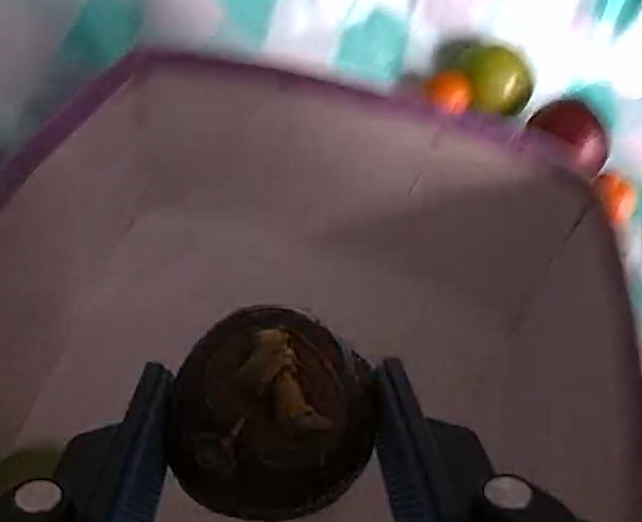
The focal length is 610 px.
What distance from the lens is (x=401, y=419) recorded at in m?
0.101

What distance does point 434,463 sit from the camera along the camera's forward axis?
89 mm

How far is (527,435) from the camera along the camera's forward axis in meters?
0.294

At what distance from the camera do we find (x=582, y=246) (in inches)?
11.43

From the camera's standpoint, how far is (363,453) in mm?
109

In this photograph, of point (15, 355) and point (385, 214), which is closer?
point (15, 355)

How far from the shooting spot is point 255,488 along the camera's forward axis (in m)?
0.105

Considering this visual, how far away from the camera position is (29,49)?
25.2 centimetres

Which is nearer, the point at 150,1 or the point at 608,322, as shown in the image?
the point at 608,322

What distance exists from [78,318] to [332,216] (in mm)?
152

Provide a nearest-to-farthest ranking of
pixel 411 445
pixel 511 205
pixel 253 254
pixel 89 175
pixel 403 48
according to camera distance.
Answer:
pixel 411 445
pixel 89 175
pixel 511 205
pixel 253 254
pixel 403 48

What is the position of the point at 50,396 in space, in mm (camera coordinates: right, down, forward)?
(-134, 70, 281)

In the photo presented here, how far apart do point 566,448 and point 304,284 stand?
0.566 feet

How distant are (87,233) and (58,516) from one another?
0.242 meters

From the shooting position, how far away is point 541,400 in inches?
11.56

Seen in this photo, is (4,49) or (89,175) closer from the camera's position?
(4,49)

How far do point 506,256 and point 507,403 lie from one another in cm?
8.3

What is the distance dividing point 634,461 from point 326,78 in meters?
0.218

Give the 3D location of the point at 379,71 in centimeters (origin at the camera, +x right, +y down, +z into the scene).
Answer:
(4.9, -15.2, 47.7)

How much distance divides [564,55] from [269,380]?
1.673 ft

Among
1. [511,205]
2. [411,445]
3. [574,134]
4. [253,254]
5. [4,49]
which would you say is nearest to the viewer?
[411,445]

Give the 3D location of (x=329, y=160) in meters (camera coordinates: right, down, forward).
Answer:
(0.005, -0.053, 0.321)

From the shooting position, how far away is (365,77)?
47.4cm
